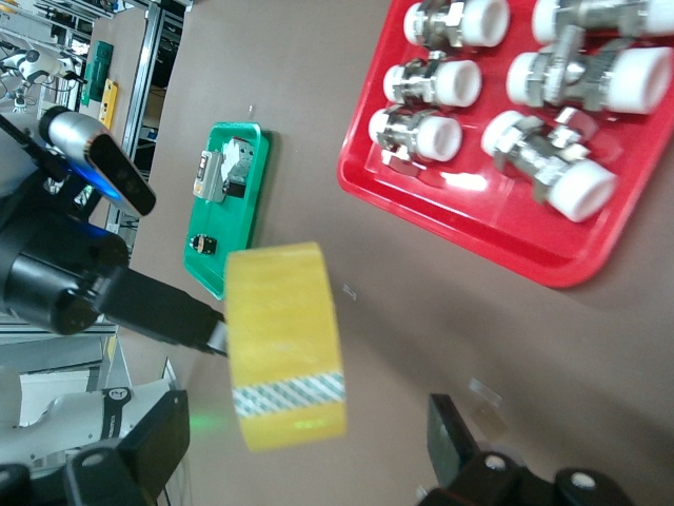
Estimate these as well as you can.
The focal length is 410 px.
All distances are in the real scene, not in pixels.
point-to-point distance the spot at pixel 523,241–the spot at pixel 230,199	0.626 metres
the spot at pixel 236,17 distance from the spot at pixel 621,462	1.050 metres
sensor-to-spot at pixel 34,466 distance	0.771 metres
